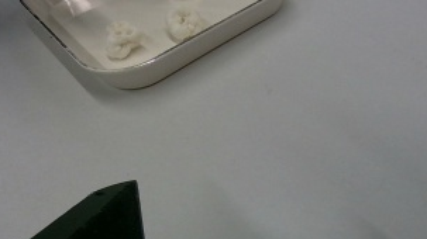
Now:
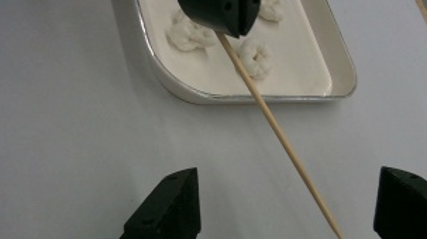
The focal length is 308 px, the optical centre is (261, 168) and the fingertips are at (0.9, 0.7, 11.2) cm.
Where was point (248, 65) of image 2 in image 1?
[178, 30]
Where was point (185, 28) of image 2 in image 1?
[111, 39]
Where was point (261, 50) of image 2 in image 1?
[183, 13]
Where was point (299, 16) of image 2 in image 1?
out of view
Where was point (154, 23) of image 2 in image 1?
[91, 50]
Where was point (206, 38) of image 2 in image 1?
[131, 35]
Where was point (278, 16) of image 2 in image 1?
out of view
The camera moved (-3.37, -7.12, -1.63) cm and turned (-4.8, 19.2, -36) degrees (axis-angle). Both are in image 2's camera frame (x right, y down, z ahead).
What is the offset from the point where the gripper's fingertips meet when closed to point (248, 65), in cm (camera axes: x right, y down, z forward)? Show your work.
In image 1: (178, 30)
Lens distortion: small
With the camera's turn undone = (178, 30) rotated by (4.8, -19.2, 36) degrees = (182, -78)
Shift in y = -78 - 65 = -143 px
Pixels from centre = -78 - 168 = -246 px
Depth = (focal length * move down - pixels from centre * move ahead) / shift = (308 * (-7.12) - (-246) * (-1.63)) / (-143) = (-2192.96 - 400.98) / (-143) = -2593.94 / (-143) = 18.1 cm
Right of the camera = (x - centre x) * depth / focal length = (248 - 261) * 18.1 / 308 = -0.8 cm
Down from the camera = (y - centre y) * depth / focal length = (65 - 168) * 18.1 / 308 = -6.1 cm
Offset = (right, down, depth) - fingertips = (-0.8, -6.1, 18.1) - (0.9, 0.7, 11.2) = (-1.7, -6.8, 6.9) cm
Between the fingers? no
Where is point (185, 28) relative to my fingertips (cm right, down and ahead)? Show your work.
In image 1: (111, 39)
Lens distortion: small
With the camera's turn undone = (111, 39) rotated by (4.8, -19.2, 36) degrees = (104, -139)
Shift in y = -139 - 28 = -167 px
Pixels from centre = -139 - 168 = -307 px
Depth = (focal length * move down - pixels from centre * move ahead) / shift = (308 * (-7.12) - (-307) * (-1.63)) / (-167) = (-2192.96 - 500.41) / (-167) = -2693.37 / (-167) = 16.1 cm
Right of the camera = (x - centre x) * depth / focal length = (185 - 261) * 16.1 / 308 = -4.0 cm
Down from the camera = (y - centre y) * depth / focal length = (28 - 168) * 16.1 / 308 = -7.3 cm
Offset = (right, down, depth) - fingertips = (-4.0, -7.3, 16.1) - (0.9, 0.7, 11.2) = (-4.9, -8.0, 4.9) cm
Between the fingers? no
